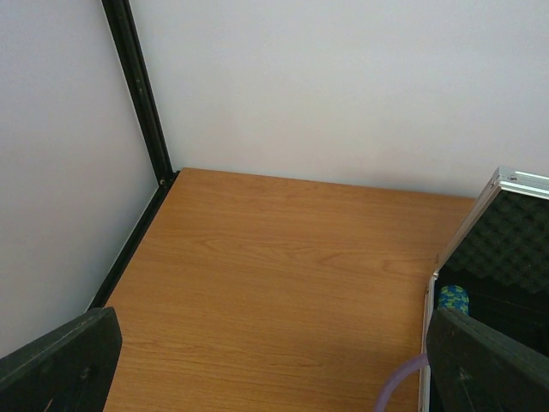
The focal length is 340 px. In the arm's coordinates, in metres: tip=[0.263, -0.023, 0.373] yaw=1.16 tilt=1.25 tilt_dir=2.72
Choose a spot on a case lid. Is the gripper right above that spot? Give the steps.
Case lid: pixel (500, 242)
Where the gripper would land: below the image
Error right in the image ≈ 0.286 m
Error up in the image ≈ 0.224 m
Image right, in the arm's axes = (cos(yaw), sin(yaw)) = (cos(1.16), sin(1.16)) = (0.399, 0.917)
Image up, in the arm's axes = (-sin(yaw), cos(yaw)) = (-0.917, 0.399)
Move = error right × image right + error up × image up = 0.286 × (0.399, 0.917) + 0.224 × (-0.917, 0.399) = (-0.091, 0.352) m
Goal = tip + move = (0.263, -0.023) + (-0.091, 0.352) = (0.172, 0.329) m
Length of the move = √((-0.091)² + 0.352²) = 0.364 m
Lined up (within 0.02 m)? 0.364 ≥ 0.02, so no
